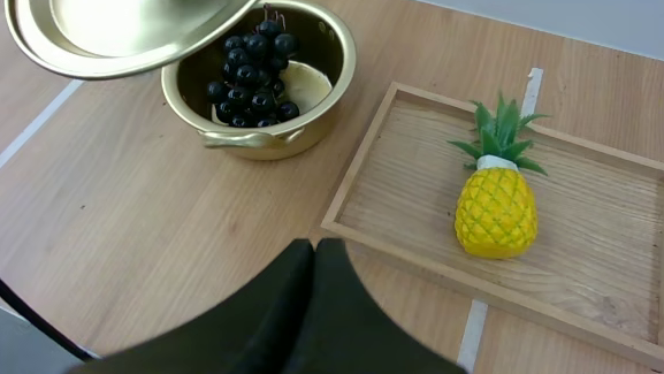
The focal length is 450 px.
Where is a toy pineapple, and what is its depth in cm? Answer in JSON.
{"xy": [495, 213], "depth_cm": 30.3}
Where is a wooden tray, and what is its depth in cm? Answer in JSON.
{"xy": [597, 279], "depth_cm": 33.3}
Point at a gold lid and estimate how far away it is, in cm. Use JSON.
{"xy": [96, 12], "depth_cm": 23.7}
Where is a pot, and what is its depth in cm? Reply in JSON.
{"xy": [319, 75], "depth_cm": 44.6}
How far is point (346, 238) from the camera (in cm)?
34.2
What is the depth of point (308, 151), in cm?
41.0
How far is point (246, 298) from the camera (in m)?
0.081
